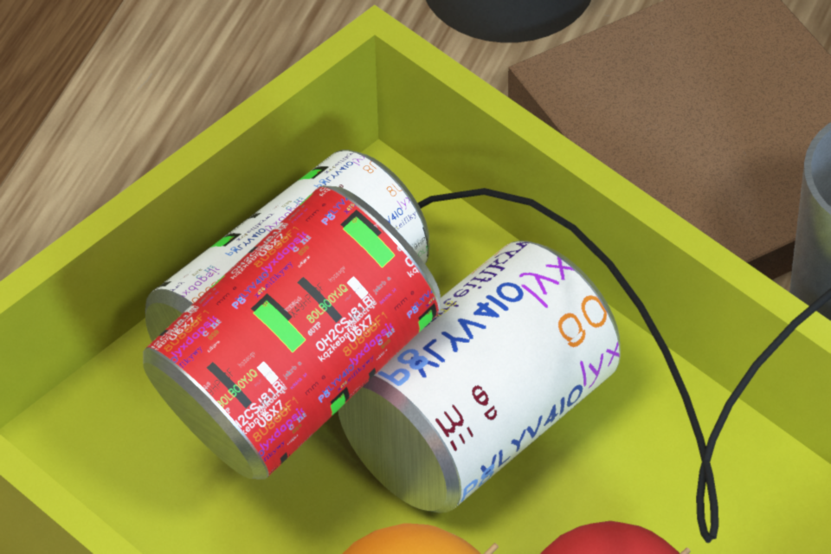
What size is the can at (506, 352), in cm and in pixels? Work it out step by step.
Physical span ≈ 12.7 cm
Edges: (369, 469), (591, 281)
Span in pixels = √((591 − 369)² + (469 − 281)²) = 291 px
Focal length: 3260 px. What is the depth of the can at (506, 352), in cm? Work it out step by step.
Distance = focal length × physical span / span in pixels = 3260 × 12.7 / 291 = 142.3 cm
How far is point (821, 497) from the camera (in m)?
1.428
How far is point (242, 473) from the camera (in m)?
1.368
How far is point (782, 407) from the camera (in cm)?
144.1
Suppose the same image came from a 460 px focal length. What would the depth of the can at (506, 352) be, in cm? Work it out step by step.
Distance = focal length × physical span / span in pixels = 460 × 12.7 / 291 = 20.1 cm
